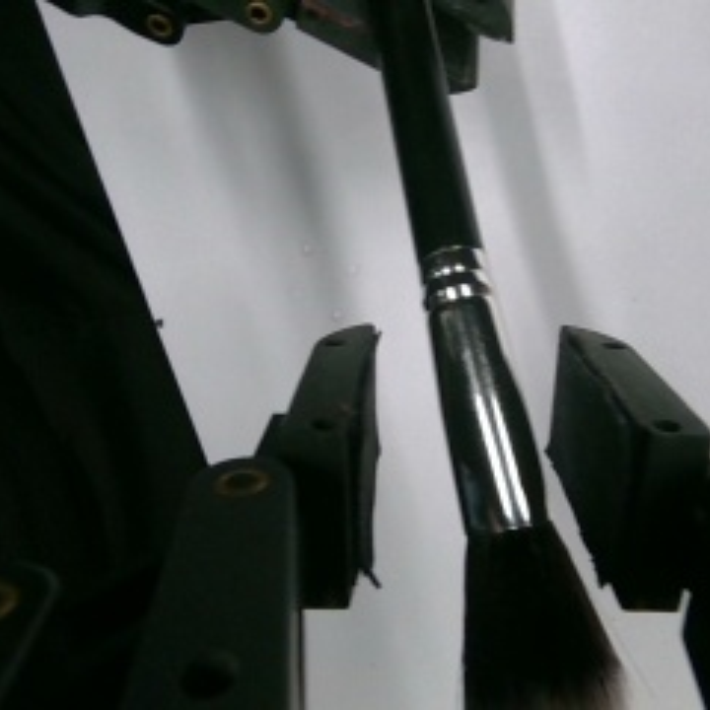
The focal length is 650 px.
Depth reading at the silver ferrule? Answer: The image puts the silver ferrule at a depth of 0.085 m.
